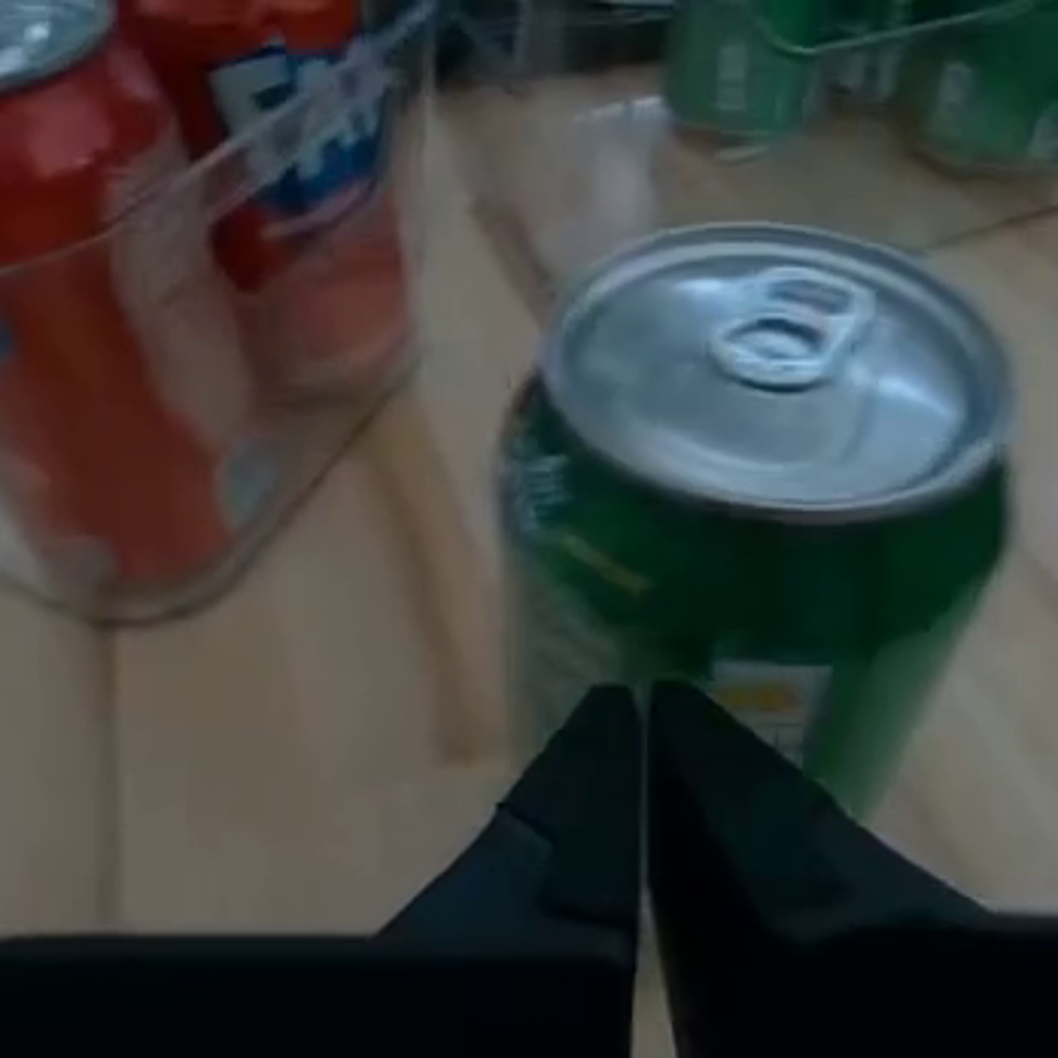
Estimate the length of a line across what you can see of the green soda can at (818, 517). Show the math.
Actual size ≈ 6.1 cm
Opposite edges: (502, 443), (996, 559)
Size in pixels = √((996 - 502)² + (559 - 443)²) = 507 px
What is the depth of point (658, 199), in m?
0.380
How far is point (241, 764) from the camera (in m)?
0.221
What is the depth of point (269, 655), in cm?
24.1
